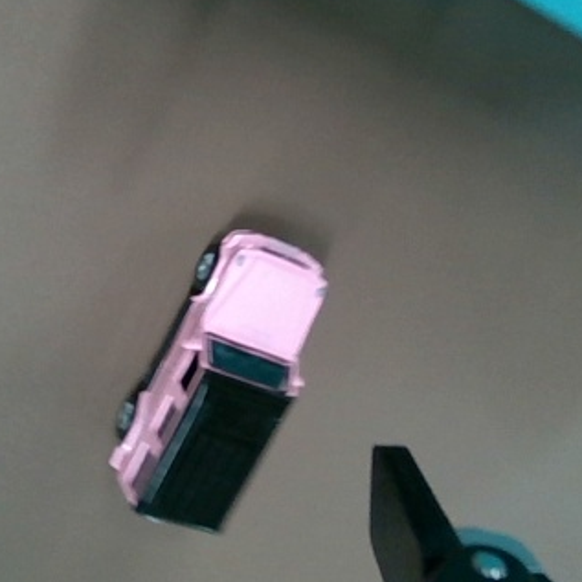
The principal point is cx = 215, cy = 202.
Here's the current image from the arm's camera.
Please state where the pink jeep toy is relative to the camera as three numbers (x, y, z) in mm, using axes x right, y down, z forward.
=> (-8, 90, 293)
